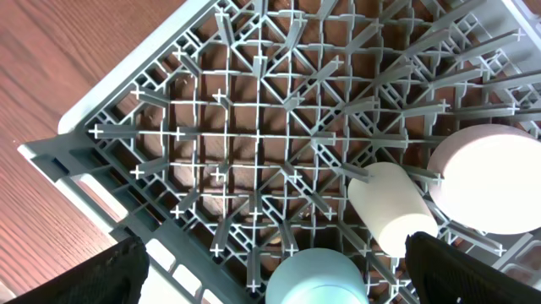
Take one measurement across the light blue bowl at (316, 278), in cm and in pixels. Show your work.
Actual size: about 9.9 cm
Opposite edges: (271, 276), (360, 276)
Size in pixels = 360 - 271 = 89 px
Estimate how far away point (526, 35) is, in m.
0.32
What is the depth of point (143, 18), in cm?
33.3
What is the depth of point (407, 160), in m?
0.37
